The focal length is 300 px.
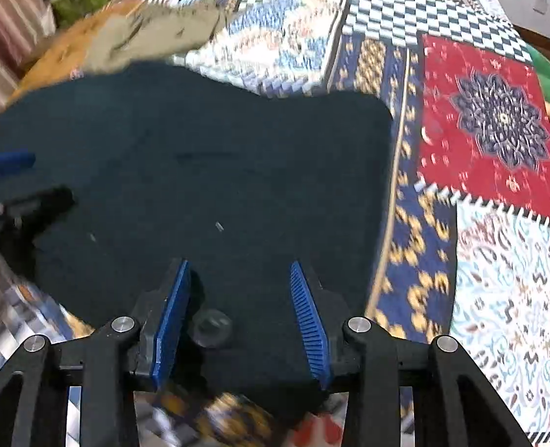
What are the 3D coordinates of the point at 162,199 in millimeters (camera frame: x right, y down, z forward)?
(-67, -14, 172)

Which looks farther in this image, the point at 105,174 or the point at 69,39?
the point at 69,39

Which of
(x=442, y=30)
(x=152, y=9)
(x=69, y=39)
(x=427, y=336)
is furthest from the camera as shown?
(x=69, y=39)

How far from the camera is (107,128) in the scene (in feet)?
0.722

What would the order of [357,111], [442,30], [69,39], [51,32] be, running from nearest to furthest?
[357,111]
[442,30]
[69,39]
[51,32]

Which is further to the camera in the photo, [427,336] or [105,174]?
[105,174]

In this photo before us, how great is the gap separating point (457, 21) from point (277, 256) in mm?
350

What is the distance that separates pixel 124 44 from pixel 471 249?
512 millimetres

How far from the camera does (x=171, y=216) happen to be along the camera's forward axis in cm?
16.5

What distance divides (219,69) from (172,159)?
14.9 centimetres

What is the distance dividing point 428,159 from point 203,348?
0.190 metres

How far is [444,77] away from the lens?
22.8cm

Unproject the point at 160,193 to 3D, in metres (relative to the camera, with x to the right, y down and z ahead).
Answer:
(-0.070, -0.018, 0.175)

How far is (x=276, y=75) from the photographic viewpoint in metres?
0.262

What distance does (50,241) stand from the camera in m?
0.149

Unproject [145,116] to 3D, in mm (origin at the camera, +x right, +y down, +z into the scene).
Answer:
(-107, -88, 221)

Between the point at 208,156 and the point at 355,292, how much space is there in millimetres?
122

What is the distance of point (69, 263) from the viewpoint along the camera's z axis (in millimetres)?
144

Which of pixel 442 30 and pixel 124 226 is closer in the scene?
pixel 124 226

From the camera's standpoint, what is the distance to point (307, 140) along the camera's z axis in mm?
189

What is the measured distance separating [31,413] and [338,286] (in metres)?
0.130

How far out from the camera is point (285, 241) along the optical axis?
15.5cm

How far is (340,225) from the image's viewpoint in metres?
0.158
